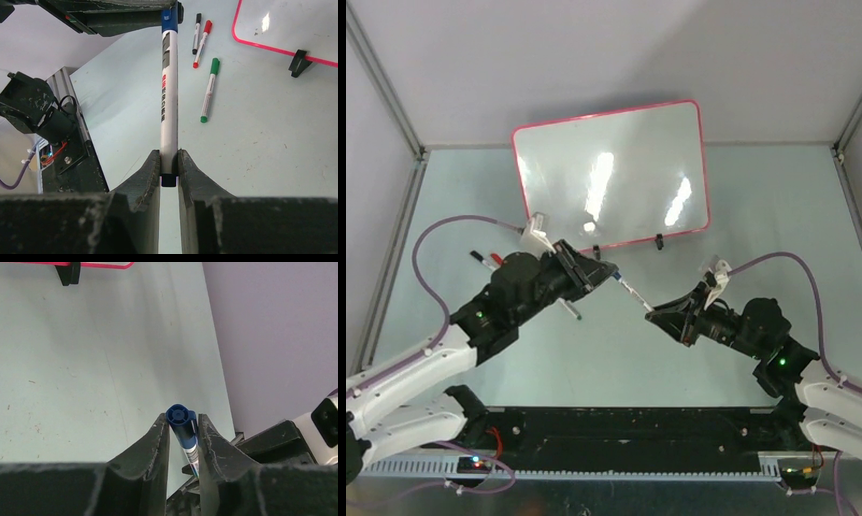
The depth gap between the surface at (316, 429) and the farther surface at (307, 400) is 41.2cm.
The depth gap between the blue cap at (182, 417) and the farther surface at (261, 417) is 60.2cm.
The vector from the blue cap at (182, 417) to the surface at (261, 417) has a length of 66.5cm.
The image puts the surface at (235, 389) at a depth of 77.4cm.
